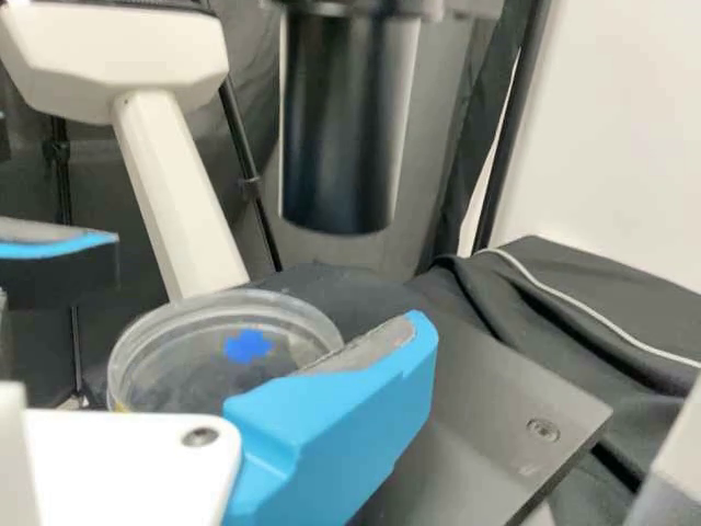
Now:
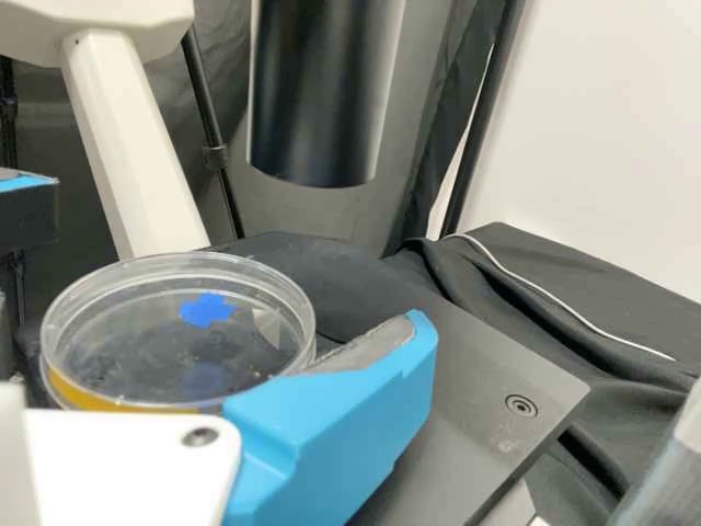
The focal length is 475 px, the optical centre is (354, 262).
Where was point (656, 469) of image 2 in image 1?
[641, 496]
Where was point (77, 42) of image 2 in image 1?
[126, 101]
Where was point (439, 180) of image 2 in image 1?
[468, 196]
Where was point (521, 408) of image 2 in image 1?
[542, 433]
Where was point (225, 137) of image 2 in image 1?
[259, 167]
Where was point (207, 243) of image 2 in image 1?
[246, 279]
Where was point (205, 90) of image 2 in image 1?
[240, 129]
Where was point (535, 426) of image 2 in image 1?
[555, 451]
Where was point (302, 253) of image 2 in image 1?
[333, 285]
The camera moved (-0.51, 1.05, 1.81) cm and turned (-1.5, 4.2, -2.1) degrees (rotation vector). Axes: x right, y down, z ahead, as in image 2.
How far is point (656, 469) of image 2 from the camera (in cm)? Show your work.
In image 1: (641, 496)
Lens distortion: small
Corrected for the turn = (641, 496) rotated by (1.5, -4.2, 2.1) degrees = (584, 481)
Shift in x = 584 − 656 = -72 px
Pixels from centre = 584 − 354 = 230 px
Depth = (focal length × move right − pixels from centre × move ahead) / shift = (475 × (-0.51) − 230 × 1.81) / (-72) = (-242.25 − 416.3) / (-72) = -658.55 / (-72) = 9.1 cm
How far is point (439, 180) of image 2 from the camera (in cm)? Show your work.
In image 1: (468, 196)
Lens distortion: small
Corrected for the turn = (468, 196) rotated by (1.5, -4.2, 2.1) degrees = (435, 188)
Shift in y = 188 − 180 = 8 px, too small to triangulate
Depth ≈ 93.4 cm
